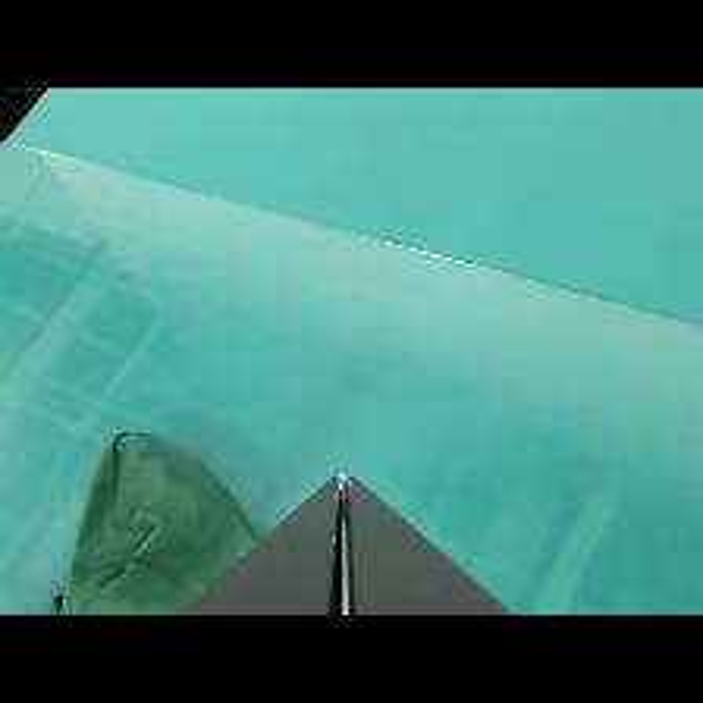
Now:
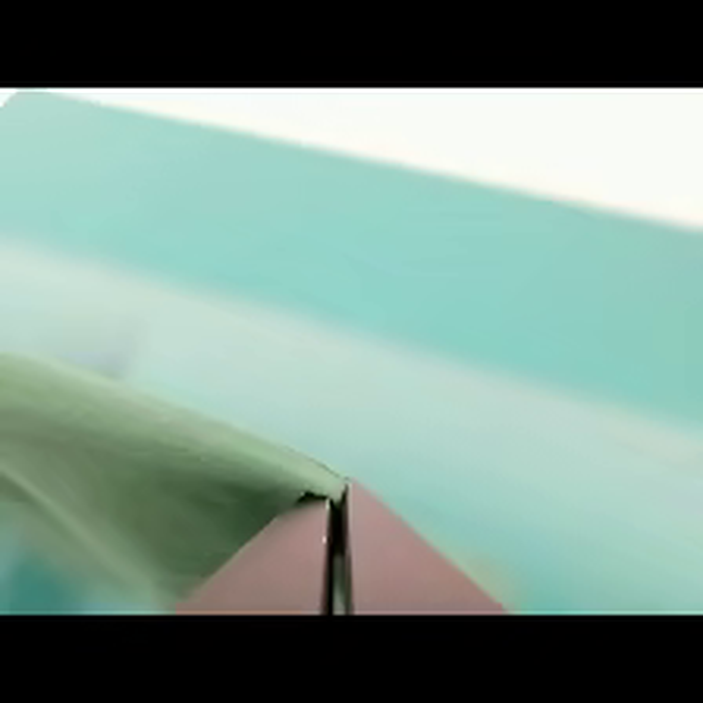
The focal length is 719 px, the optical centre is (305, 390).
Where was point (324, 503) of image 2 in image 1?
on the gripper
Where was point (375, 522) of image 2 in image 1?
on the gripper
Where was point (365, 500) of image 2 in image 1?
on the gripper
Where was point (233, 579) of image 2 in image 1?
on the gripper
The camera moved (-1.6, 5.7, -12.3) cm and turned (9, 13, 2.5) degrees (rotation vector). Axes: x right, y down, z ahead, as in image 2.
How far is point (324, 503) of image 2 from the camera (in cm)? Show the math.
Match in image 1: it moves with the camera, so can't triangulate
Estimated depth ≈ 14.8 cm
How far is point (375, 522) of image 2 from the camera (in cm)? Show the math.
Match in image 1: it moves with the camera, so can't triangulate
Estimated depth ≈ 13.9 cm
